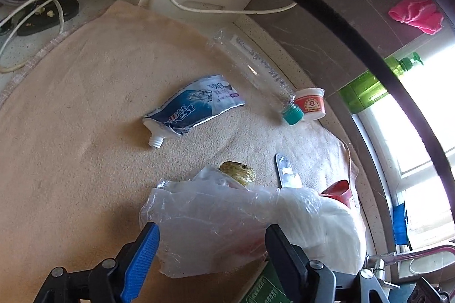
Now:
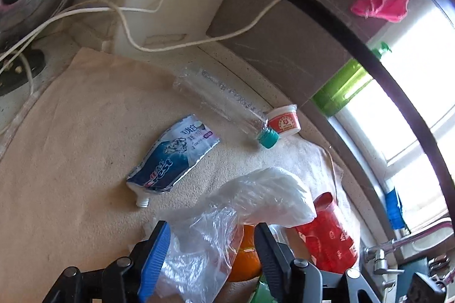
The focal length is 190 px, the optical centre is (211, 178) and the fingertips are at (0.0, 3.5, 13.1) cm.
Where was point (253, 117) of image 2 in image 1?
[280, 91]
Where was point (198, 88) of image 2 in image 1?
[230, 53]
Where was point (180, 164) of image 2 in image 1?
[203, 111]
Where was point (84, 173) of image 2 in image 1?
[100, 106]
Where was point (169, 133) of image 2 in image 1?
[195, 83]
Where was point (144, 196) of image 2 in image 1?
[160, 134]
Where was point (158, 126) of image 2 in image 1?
[184, 78]
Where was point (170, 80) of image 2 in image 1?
[203, 41]
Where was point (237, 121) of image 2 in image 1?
[264, 91]
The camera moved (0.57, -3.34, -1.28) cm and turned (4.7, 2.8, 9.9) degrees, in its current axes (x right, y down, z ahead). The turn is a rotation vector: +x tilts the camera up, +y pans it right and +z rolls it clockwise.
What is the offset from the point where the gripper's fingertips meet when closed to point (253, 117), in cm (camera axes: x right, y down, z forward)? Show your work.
Match in image 1: (280, 91)
Lens distortion: too large to triangulate
Depth by eye ≈ 28.8 cm
Right of the camera ≈ 6.7 cm
Down from the camera ≈ -9.8 cm
Offset = (right, down, depth) - fingertips = (6.7, -9.8, 28.8) - (0.0, 3.5, 13.1) = (6.7, -13.3, 15.7) cm
Between the fingers? no
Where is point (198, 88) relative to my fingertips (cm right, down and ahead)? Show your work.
Match in image 1: (230, 53)
Lens distortion: too large to triangulate
Depth by eye ≈ 29.1 cm
Right of the camera ≈ -2.0 cm
Down from the camera ≈ -15.0 cm
Offset = (right, down, depth) - fingertips = (-2.0, -15.0, 29.1) - (0.0, 3.5, 13.1) = (-2.0, -18.5, 16.0) cm
Between the fingers? no
